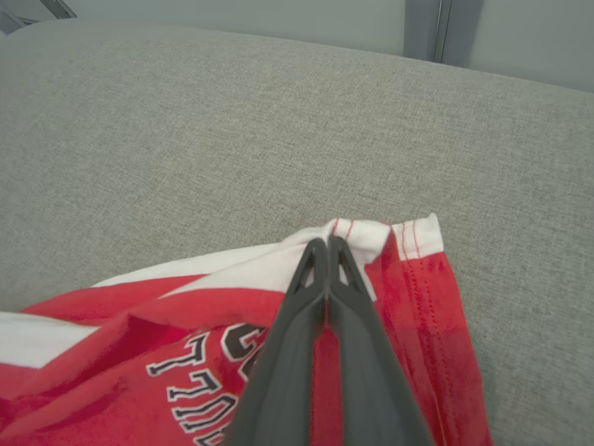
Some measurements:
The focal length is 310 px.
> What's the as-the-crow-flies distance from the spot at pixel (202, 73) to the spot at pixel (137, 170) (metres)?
0.095
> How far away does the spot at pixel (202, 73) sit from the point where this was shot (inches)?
9.6
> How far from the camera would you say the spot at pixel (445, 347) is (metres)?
0.115
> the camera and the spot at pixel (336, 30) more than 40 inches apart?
no
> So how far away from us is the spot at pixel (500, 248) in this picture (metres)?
0.139
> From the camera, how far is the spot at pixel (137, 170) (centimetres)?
21.0
